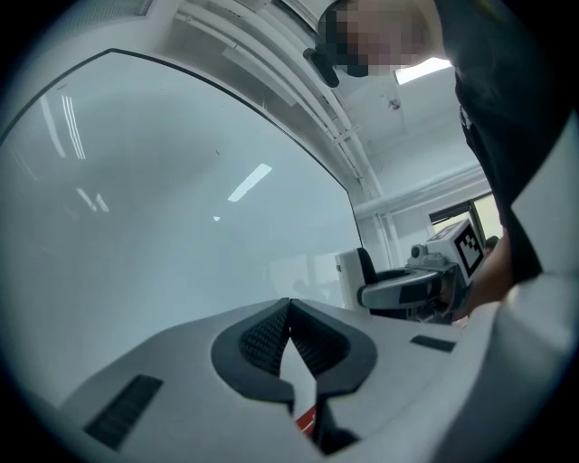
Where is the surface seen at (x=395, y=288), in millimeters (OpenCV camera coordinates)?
(109, 58, 114)

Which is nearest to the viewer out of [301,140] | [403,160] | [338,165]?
[301,140]

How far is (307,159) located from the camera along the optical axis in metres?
0.506

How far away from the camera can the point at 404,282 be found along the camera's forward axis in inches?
4.42

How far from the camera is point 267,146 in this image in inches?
12.70

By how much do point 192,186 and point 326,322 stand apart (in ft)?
0.704

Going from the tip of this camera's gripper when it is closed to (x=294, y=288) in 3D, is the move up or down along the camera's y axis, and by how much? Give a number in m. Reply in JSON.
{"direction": "down", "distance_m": 0.056}

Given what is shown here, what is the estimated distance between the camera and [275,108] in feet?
4.022

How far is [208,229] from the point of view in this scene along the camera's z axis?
165 mm

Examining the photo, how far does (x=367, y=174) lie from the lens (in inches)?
81.30

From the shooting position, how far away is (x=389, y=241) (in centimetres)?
191.6

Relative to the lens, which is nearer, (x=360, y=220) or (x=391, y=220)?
(x=391, y=220)

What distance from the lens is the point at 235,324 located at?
64mm

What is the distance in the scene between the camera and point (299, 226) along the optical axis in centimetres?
32.4

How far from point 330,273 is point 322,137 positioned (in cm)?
253.8

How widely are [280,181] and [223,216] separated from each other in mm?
186

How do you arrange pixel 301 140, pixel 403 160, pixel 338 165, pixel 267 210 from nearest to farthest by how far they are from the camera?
pixel 267 210 < pixel 301 140 < pixel 403 160 < pixel 338 165

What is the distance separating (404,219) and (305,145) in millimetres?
1991

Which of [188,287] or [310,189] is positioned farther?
[310,189]

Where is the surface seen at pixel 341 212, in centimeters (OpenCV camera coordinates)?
(24.5, -9.2, 62.5)

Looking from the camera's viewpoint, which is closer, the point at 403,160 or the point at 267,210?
the point at 267,210

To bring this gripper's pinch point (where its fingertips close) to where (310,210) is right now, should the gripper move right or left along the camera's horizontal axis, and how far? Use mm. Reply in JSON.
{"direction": "right", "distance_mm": 52}

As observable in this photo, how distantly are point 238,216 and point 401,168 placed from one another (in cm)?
280.9

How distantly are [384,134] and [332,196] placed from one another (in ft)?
8.817

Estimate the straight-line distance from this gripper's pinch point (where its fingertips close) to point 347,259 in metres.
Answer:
0.074

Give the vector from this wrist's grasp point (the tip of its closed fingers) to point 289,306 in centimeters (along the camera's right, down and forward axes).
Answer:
(-0.8, 0.4, -1.2)

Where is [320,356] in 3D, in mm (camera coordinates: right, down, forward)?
(19, 79, 67)
